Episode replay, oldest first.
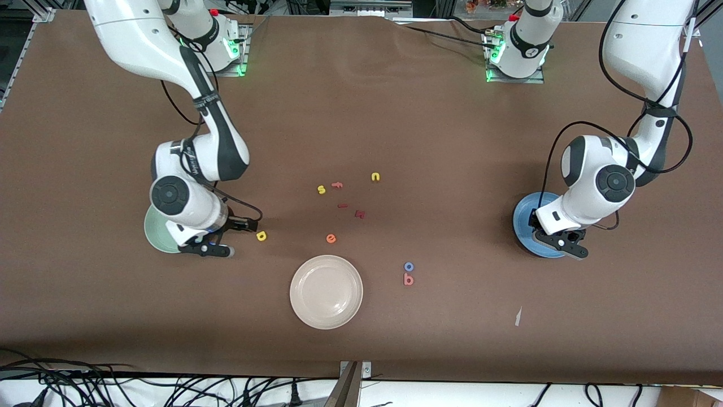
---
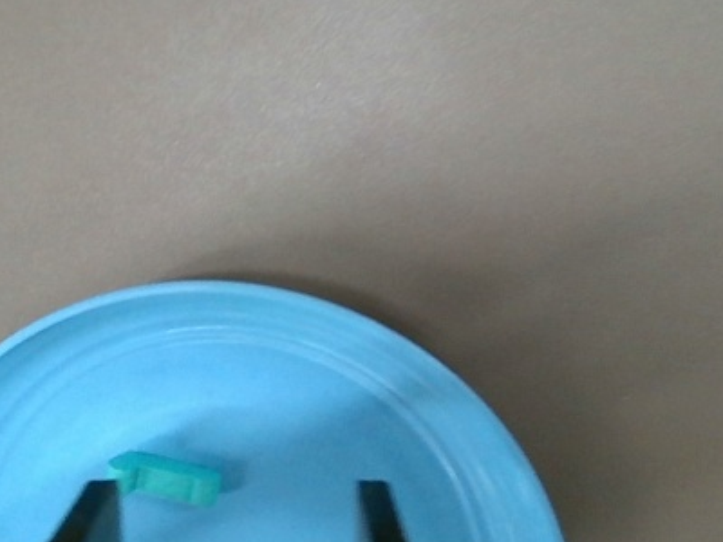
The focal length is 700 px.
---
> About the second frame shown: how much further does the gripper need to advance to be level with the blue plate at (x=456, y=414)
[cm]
2.3
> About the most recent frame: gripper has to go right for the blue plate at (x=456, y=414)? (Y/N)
Y
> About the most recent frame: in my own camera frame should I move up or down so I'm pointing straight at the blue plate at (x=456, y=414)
up
